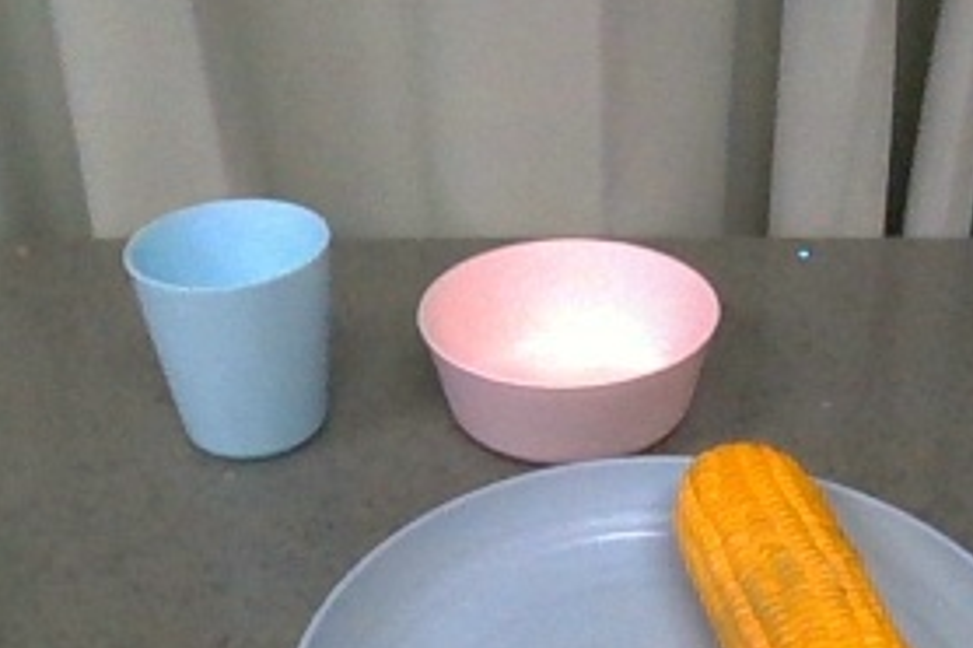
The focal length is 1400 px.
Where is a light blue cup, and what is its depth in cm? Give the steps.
Location: (257, 341)
Endpoints: (227, 201), (227, 457)
Apparent span = 457 - 201 = 256 px
Actual span ≈ 10.3 cm
Depth = focal length × actual span / apparent span = 1400 × 10.3 / 256 = 56.3 cm
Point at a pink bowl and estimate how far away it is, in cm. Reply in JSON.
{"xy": [568, 341], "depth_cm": 60.8}
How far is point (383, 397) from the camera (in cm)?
59.7
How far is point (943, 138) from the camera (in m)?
0.69
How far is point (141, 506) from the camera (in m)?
0.53
